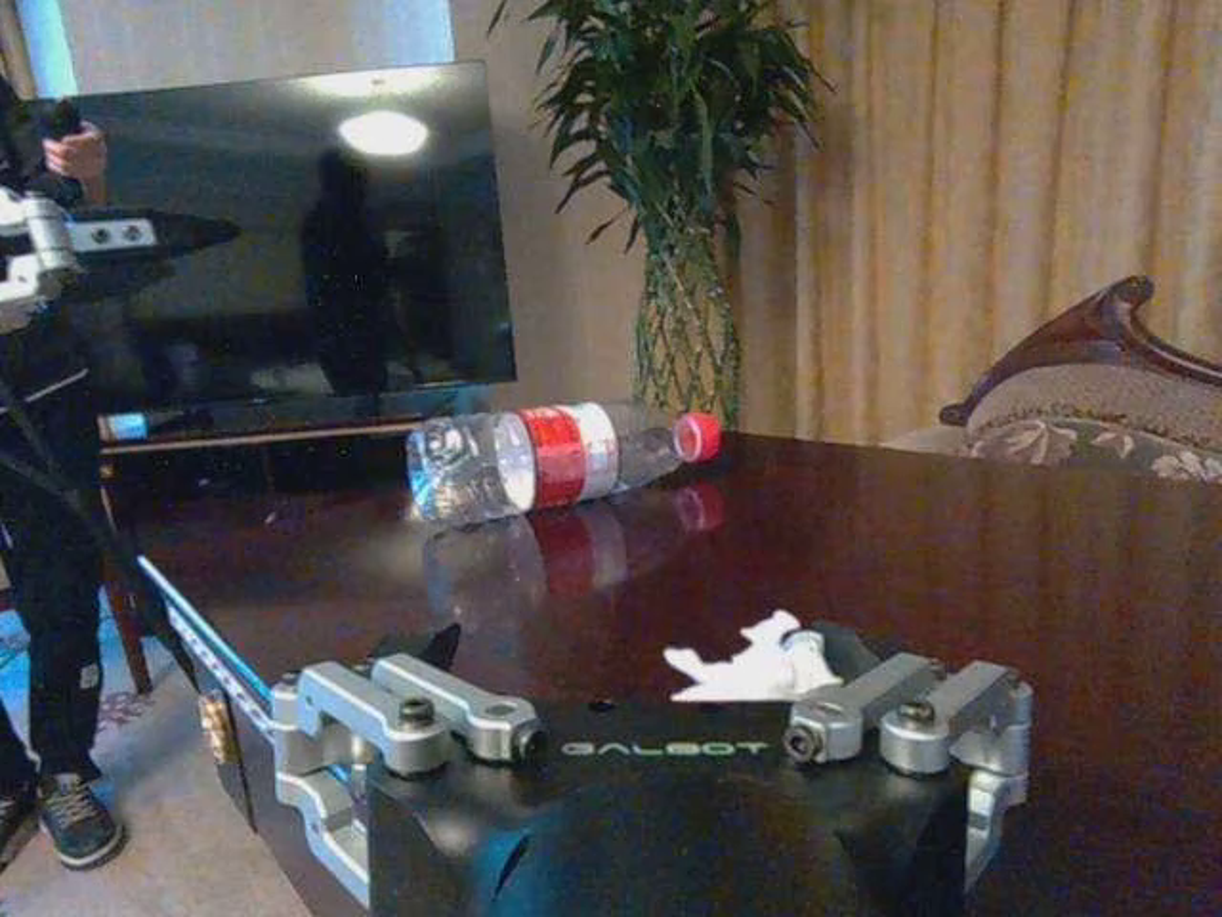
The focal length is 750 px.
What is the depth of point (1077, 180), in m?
1.858
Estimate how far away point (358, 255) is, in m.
2.218
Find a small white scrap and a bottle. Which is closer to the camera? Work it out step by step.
Small white scrap: pixel (739, 679), depth ≈ 25.1 cm
Bottle: pixel (478, 467), depth ≈ 43.9 cm
Compare the depths: 25.1 < 43.9
Closer: small white scrap
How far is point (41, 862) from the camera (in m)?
1.358
